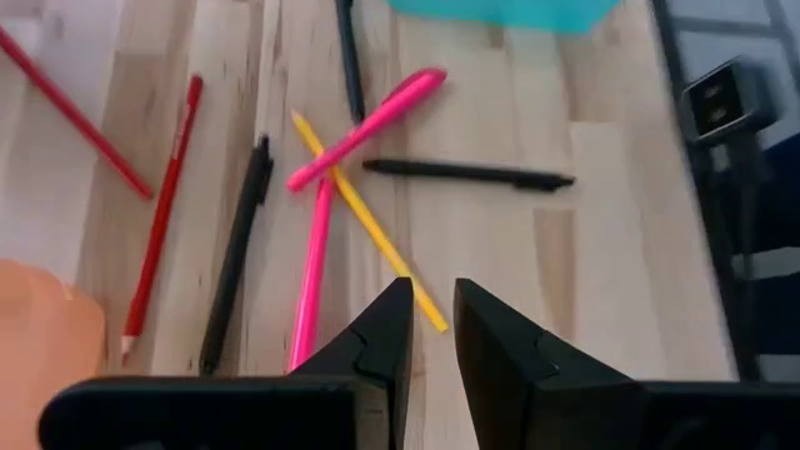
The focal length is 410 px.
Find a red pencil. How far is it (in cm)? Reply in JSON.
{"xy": [138, 311], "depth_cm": 21.4}
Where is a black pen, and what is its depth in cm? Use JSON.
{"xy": [259, 168], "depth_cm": 24.5}
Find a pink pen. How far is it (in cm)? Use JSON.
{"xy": [426, 80], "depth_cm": 27.2}
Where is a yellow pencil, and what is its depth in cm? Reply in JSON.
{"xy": [348, 193], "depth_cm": 25.1}
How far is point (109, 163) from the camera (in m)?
0.235
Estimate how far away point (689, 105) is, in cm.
30.4
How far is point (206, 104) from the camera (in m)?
0.254
